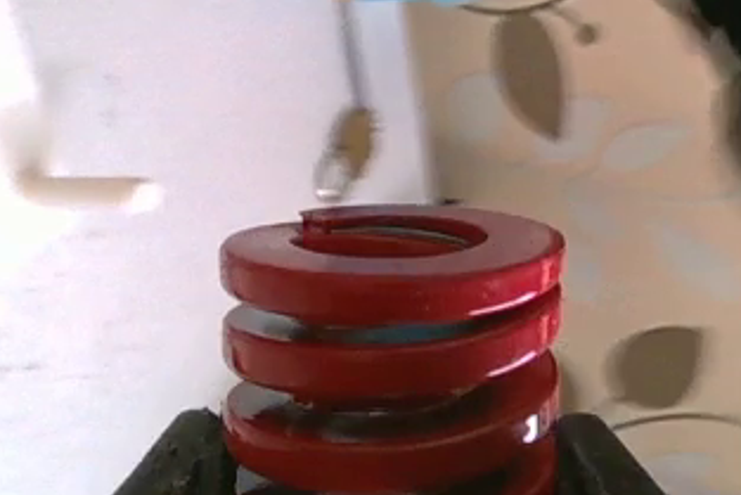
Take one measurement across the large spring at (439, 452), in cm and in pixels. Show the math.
Physical span ≈ 2.8 cm
Edge pixels: (233, 452), (555, 452)
Span in pixels = 555 - 233 = 322 px
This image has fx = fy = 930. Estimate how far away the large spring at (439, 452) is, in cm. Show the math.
Distance from the camera = focal length · physical span / span in pixels = 930 · 2.8 / 322 = 8.1 cm
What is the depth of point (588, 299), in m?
0.798
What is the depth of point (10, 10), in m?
0.379
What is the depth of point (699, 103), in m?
0.704
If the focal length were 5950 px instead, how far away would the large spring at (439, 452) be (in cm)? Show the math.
Distance from the camera = focal length · physical span / span in pixels = 5950 · 2.8 / 322 = 51.7 cm
